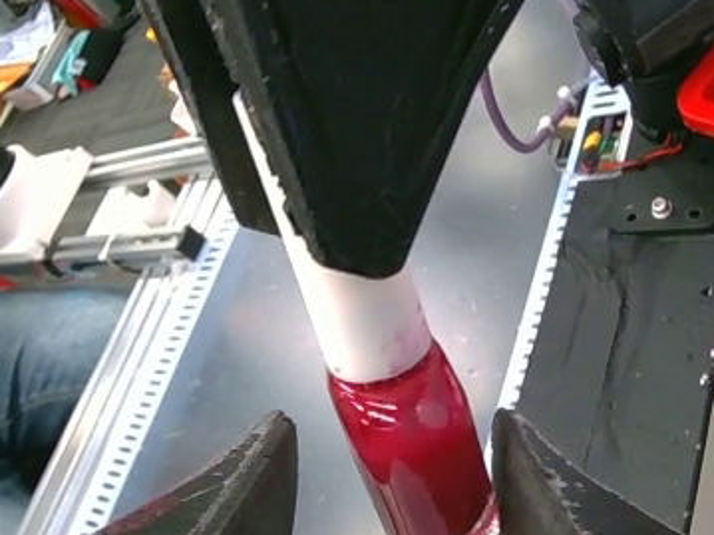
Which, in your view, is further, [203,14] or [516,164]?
[516,164]

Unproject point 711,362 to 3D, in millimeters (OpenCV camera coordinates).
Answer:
(196, 53, 416)

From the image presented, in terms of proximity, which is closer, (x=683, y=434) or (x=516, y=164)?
(x=683, y=434)

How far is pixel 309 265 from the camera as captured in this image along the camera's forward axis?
10.5 cm

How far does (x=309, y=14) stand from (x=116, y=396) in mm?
709

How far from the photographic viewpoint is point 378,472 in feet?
0.373

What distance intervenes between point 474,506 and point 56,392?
851 millimetres

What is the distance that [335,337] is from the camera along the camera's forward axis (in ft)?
0.360

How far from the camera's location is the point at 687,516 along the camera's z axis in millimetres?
381

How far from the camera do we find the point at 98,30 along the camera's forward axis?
360.5cm

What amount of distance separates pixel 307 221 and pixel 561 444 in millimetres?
387

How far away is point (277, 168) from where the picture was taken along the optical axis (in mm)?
92

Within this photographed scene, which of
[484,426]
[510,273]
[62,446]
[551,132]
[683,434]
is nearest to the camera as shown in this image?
[683,434]

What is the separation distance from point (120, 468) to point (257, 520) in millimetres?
618

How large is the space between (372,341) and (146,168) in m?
0.847

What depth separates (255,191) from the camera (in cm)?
10.8

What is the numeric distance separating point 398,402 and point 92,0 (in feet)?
12.653

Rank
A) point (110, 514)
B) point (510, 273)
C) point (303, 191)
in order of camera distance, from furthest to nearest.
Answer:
1. point (110, 514)
2. point (510, 273)
3. point (303, 191)

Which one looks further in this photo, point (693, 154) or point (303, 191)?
point (693, 154)

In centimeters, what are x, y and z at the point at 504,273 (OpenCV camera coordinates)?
(10.3, 0.4, 54.2)

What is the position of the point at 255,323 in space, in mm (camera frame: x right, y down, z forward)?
(-86, 49, 678)

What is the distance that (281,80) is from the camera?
3.32 inches

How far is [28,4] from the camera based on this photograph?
3.937 metres
